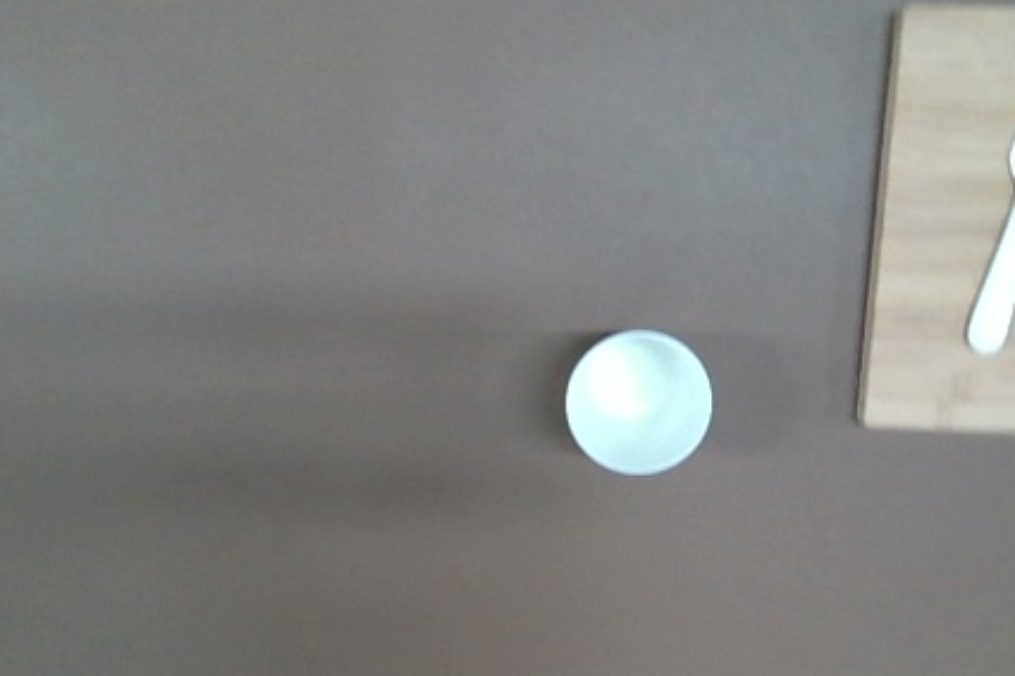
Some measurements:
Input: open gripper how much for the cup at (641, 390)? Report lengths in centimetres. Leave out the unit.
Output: 8.1
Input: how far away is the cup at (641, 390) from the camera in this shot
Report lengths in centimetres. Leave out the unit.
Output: 56.2
